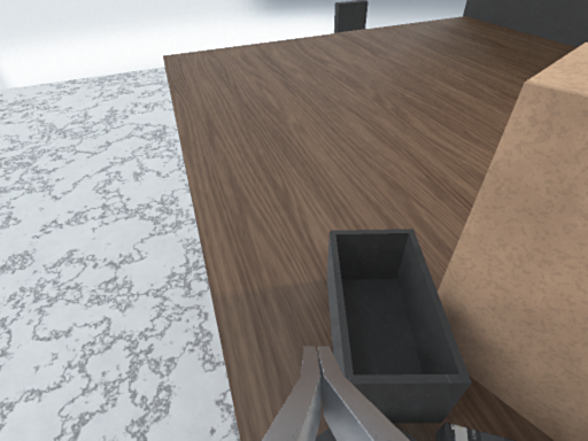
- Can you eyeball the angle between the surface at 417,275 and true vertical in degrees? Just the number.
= 1
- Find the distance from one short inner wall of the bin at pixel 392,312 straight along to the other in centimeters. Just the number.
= 13
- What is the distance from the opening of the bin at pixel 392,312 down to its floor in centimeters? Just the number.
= 7
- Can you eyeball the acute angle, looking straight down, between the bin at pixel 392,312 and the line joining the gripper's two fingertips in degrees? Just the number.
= 89
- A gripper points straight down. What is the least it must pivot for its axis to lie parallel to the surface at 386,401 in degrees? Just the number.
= 0
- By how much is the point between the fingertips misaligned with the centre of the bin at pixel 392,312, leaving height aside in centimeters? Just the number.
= 12
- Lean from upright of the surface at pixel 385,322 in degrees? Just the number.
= 90
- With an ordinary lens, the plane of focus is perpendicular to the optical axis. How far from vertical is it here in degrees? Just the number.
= 42
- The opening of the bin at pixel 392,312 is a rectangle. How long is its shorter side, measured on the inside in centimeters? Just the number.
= 7
